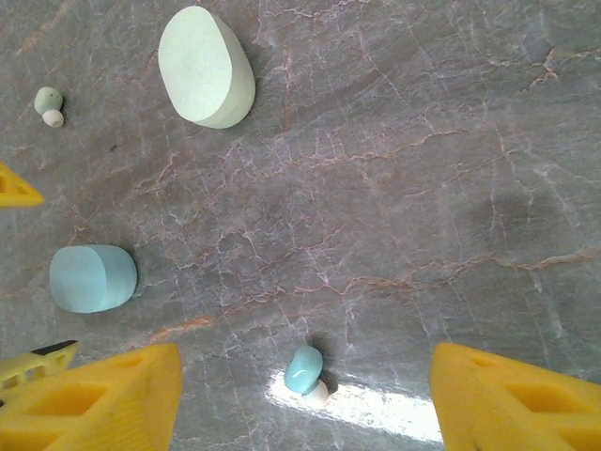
Would a person facing the camera need to reach to their left to get the mint earbud @ (46, 101)?
no
Scanning this photo from bottom to top, which of the mint earbud @ (46, 101) or the tiny blue earbud @ (304, 372) do you reach last?
the mint earbud
If motion from the tiny blue earbud @ (304, 372)'s position to the mint earbud @ (46, 101)'s position continued one more equal step, would it end up to the right or left of the mint earbud @ (46, 101)?
left
With focus locked on the mint earbud @ (46, 101), does the tiny blue earbud @ (304, 372) sit behind the focus or in front of the focus?
in front of the focus
In top-left-origin pixel coordinates, would checking whether the y of the mint earbud @ (46, 101) is below the y of the tiny blue earbud @ (304, 372) numerically return true?
yes
